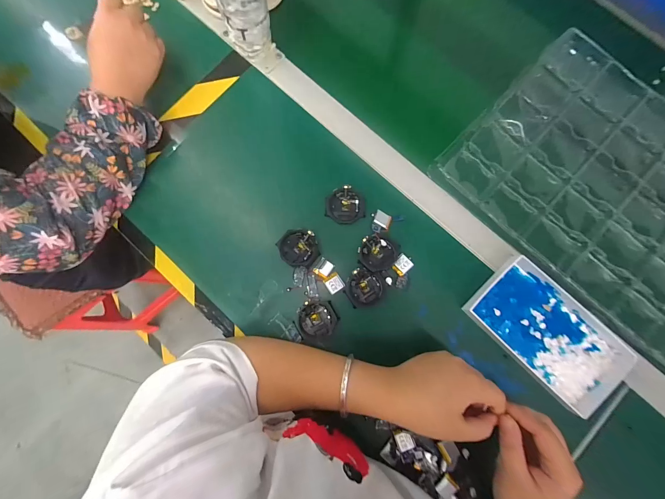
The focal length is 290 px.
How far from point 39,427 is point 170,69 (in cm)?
135.4

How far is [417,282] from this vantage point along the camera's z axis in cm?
38.0

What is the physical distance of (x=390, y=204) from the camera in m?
0.40

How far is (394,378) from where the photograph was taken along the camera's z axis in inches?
11.14

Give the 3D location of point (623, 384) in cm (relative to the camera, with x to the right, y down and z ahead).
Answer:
(36.4, 16.9, 36.5)

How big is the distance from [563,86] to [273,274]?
0.50 m

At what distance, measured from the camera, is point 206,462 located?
186 millimetres

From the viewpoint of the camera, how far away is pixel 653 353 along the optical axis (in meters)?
0.36

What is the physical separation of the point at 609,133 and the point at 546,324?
28.8 centimetres

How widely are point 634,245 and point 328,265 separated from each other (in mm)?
418

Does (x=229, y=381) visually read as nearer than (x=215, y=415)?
No

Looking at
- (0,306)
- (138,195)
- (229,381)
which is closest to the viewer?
(229,381)

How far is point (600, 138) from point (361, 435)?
1.695 ft

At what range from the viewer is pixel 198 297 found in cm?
38.4

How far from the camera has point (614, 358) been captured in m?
0.36

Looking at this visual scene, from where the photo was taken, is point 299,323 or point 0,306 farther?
point 0,306

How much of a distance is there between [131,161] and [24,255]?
0.519ft

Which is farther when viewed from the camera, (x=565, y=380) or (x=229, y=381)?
(x=565, y=380)

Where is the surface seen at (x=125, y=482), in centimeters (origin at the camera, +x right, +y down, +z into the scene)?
(-12.0, 13.5, 17.0)

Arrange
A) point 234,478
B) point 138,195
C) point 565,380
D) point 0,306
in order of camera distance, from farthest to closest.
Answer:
point 0,306
point 138,195
point 565,380
point 234,478

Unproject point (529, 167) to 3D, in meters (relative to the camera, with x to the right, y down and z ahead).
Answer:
(0.283, -0.118, 0.420)

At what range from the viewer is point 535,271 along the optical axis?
37.0cm

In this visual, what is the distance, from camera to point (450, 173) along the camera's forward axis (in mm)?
409
